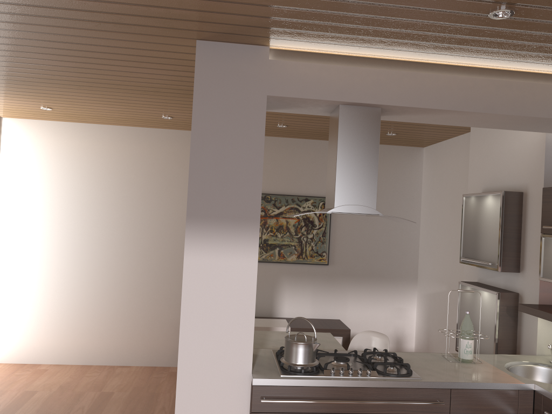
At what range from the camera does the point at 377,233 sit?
5.71 m

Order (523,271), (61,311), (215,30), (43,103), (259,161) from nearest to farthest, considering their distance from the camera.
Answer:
(215,30) < (259,161) < (523,271) < (43,103) < (61,311)

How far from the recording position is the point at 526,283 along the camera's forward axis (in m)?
3.45

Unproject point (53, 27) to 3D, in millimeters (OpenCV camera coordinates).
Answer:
(-1173, -949, 2522)

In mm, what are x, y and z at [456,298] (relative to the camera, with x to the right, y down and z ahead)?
(1805, 917, 4772)

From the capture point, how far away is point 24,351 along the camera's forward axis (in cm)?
527

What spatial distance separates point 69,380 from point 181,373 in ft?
9.49

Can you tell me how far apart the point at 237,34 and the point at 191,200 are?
0.90 metres

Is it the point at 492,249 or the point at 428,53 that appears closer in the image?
the point at 428,53

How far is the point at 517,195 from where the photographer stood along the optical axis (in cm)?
355

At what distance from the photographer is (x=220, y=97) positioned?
8.55 feet

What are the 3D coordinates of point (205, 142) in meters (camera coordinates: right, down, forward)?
(-0.38, -0.35, 2.59)

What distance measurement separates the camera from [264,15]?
2.24m

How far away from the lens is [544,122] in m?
2.93

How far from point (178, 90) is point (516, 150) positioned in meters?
2.64

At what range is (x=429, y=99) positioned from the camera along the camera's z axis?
273cm

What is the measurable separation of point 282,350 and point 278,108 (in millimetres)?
1486

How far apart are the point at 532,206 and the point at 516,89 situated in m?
1.04

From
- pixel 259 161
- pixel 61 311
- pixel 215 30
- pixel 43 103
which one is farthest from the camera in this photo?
pixel 61 311

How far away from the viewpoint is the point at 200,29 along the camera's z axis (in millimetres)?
2452

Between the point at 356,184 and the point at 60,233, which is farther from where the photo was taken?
the point at 60,233

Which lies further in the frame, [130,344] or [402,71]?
[130,344]

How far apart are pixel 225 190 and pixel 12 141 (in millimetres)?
3821
